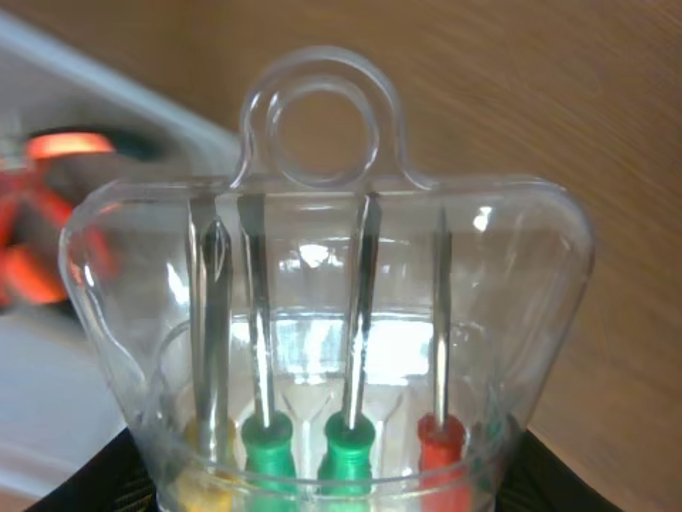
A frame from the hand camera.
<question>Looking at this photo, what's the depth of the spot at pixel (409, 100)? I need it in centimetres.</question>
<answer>26.5 cm</answer>
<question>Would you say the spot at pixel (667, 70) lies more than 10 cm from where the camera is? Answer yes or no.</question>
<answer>yes</answer>
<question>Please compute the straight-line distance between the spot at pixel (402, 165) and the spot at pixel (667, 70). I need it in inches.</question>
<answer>6.5 in</answer>
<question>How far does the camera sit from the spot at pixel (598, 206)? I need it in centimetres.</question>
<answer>29.9 cm</answer>
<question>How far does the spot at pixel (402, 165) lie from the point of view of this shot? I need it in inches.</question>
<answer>10.8 in</answer>
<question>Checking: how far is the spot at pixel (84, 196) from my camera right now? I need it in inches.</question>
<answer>10.2 in</answer>
